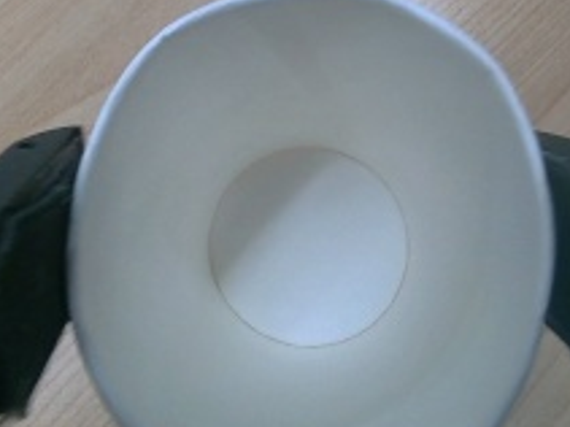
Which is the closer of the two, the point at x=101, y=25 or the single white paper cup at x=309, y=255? The single white paper cup at x=309, y=255 is closer.
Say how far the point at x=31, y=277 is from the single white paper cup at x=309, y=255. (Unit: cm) roughly 7 centimeters
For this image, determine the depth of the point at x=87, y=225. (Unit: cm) Looks like 9 centimeters.
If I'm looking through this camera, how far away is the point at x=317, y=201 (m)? 0.14 meters or so.
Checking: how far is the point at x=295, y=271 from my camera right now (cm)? Looks like 13 centimeters.
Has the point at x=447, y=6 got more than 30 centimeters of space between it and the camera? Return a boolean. False
